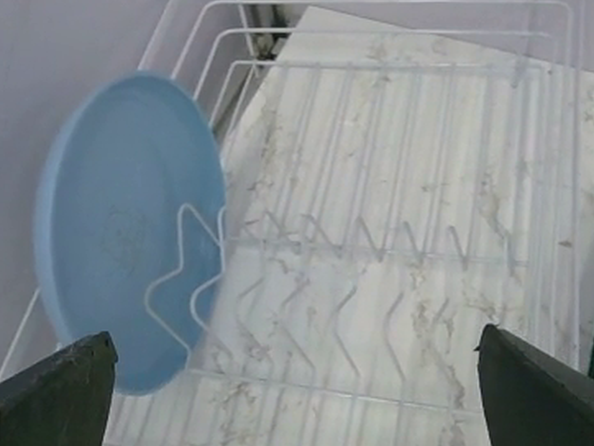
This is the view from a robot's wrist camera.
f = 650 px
How close are the fingertips to the light blue plate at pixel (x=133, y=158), distance-wise?
0.287 m

